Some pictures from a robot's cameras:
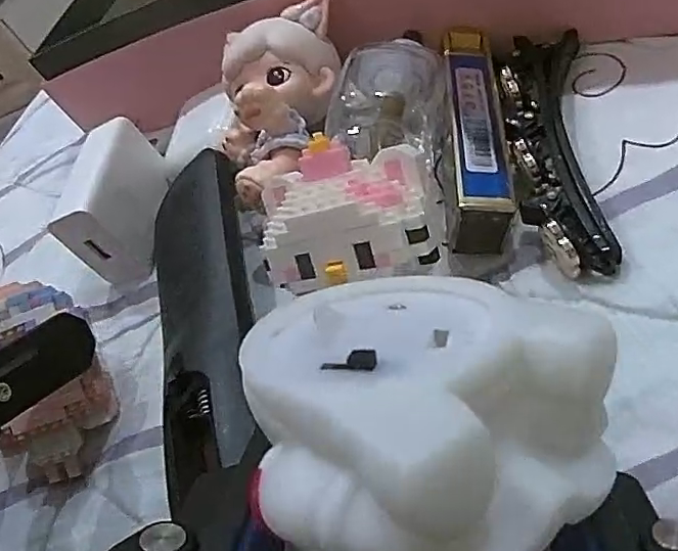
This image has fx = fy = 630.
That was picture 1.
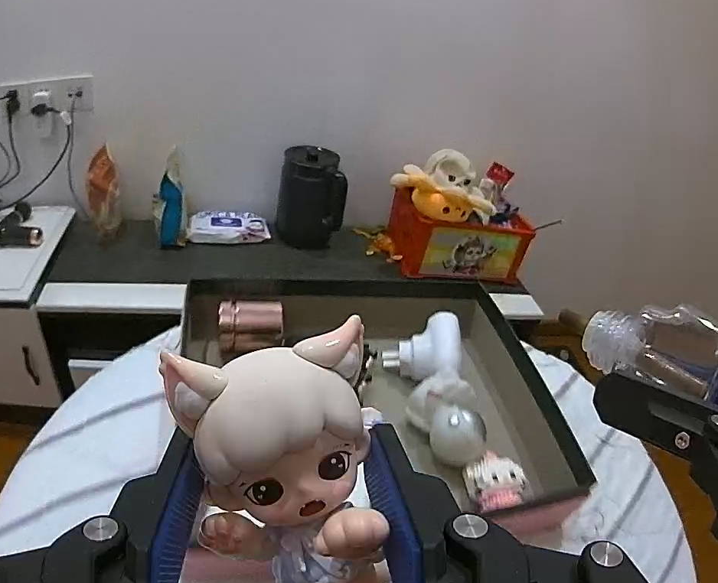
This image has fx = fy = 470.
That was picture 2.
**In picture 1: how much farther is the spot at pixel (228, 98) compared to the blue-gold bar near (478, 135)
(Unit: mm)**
My estimate is 42 millimetres.

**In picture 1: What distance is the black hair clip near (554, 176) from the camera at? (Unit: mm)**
It's 161 millimetres away.

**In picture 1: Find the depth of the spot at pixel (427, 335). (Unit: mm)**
Its depth is about 91 millimetres.

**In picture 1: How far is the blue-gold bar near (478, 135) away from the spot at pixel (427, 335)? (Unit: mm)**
I get 91 millimetres.

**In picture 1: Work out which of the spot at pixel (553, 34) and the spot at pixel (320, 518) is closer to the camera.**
The spot at pixel (320, 518), I think.

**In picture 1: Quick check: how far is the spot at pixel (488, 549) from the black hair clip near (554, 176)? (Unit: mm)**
Somewhere around 113 millimetres.

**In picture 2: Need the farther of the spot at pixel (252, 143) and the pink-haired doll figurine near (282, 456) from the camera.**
The spot at pixel (252, 143) lies farther out.

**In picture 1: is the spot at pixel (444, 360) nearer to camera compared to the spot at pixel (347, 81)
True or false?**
true

